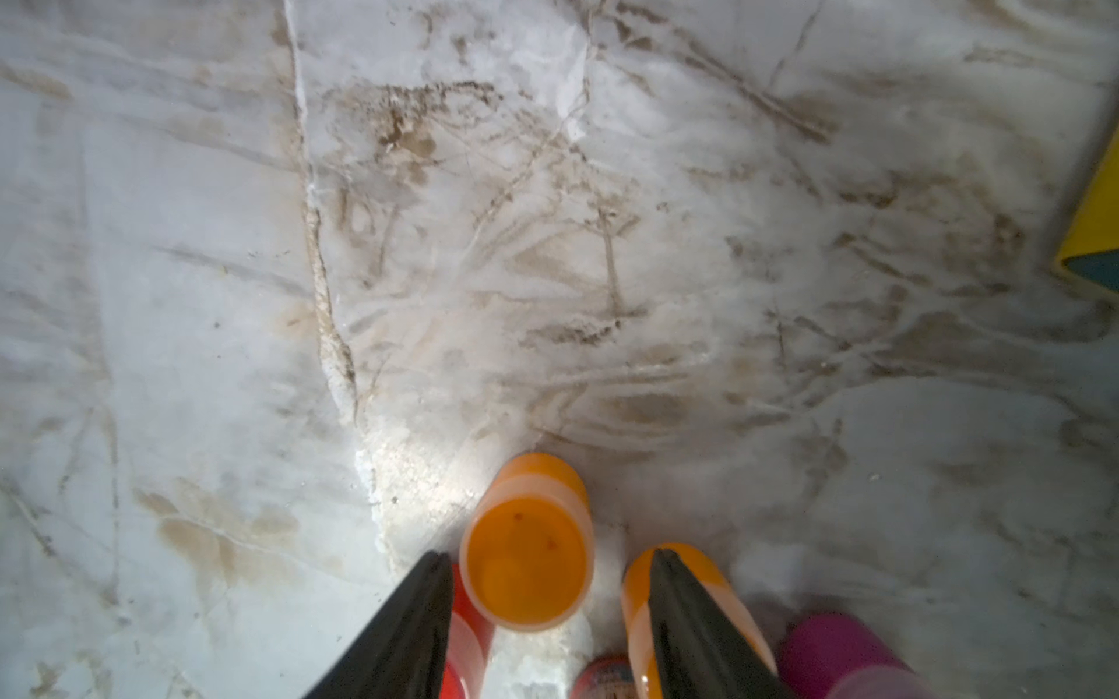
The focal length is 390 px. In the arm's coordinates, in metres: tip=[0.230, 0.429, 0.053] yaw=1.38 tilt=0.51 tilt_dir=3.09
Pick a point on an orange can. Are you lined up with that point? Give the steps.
Orange can: at (526, 569)
Where the gripper would land: (555, 562)
Gap right in the picture ≈ -0.008 m
Gap up in the picture ≈ -0.002 m
Picture right, in the arm's axes = (cos(yaw), sin(yaw)) = (cos(1.38), sin(1.38)) = (0.190, 0.982)
Picture up, in the arm's axes = (-sin(yaw), cos(yaw)) = (-0.982, 0.190)
Move = gap right × picture right + gap up × picture up = -0.008 × (0.190, 0.982) + (-0.002) × (-0.982, 0.190) = (0.000, -0.008) m
New position = tip + move = (0.230, 0.429) + (0.000, -0.008) = (0.230, 0.421) m
Distance to move = √(0.000² + (-0.008)²) = 0.008 m
Lined up (within 0.02 m)? 0.008 < 0.02, so yes
